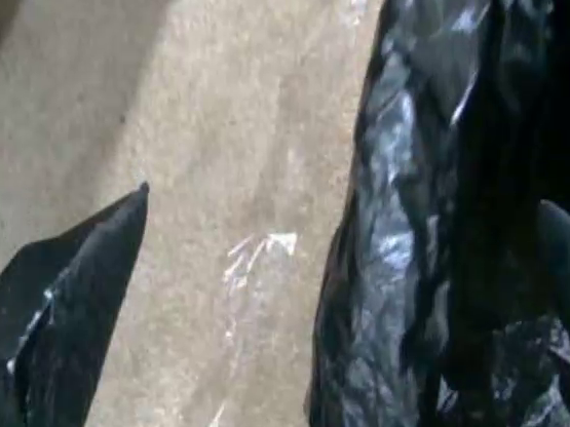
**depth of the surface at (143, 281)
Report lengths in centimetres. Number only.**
38.7

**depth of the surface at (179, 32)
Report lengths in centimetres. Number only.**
45.3

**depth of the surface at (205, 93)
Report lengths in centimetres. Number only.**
43.2

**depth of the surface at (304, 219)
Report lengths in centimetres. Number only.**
39.1

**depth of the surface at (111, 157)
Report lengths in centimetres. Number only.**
42.1

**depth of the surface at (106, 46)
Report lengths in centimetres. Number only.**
45.6

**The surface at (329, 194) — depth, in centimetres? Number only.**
39.6

